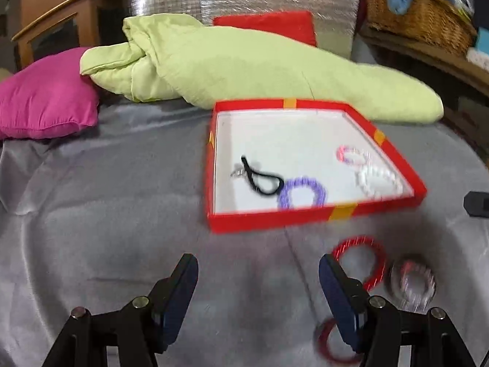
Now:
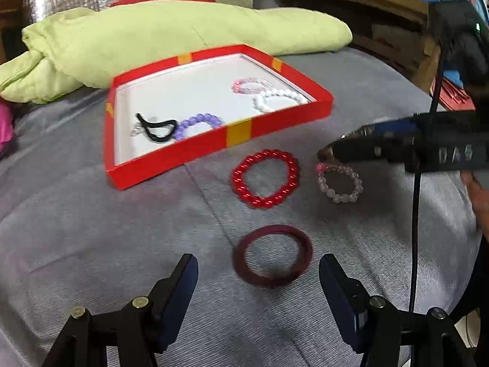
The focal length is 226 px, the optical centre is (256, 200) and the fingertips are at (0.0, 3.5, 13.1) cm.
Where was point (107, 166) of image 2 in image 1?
[205, 207]
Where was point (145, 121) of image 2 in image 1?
[249, 167]
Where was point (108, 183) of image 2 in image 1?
[200, 221]
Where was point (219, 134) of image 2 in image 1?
[325, 210]
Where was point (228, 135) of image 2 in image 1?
[333, 213]
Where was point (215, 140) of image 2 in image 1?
[321, 215]
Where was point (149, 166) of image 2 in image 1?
[252, 223]
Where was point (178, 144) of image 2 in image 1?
[287, 212]
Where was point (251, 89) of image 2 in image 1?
[354, 161]
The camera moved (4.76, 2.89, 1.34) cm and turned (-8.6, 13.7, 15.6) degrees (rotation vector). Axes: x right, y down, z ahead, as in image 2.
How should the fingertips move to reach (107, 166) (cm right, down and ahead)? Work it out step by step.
Match in image 1: (205, 207)
Lens distortion: too large to triangulate
Depth by eye ≈ 17.9 cm
Right of the camera ≈ -14.1 cm
Down from the camera ≈ -3.2 cm
Offset = (right, down, depth) - fingertips = (-14.1, -3.2, 17.9) - (0.0, 3.5, 13.1) = (-14.1, -6.7, 4.8) cm
Would the fingertips close on that exact spot? no
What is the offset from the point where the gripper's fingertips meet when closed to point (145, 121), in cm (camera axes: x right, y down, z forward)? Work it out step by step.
Match in image 1: (249, 167)
Lens distortion: too large to triangulate
Depth by eye ≈ 23.9 cm
Right of the camera ≈ -13.5 cm
Down from the camera ≈ -9.6 cm
Offset = (right, down, depth) - fingertips = (-13.5, -9.6, 23.9) - (0.0, 3.5, 13.1) = (-13.5, -13.1, 10.8) cm
Would the fingertips close on that exact spot? no
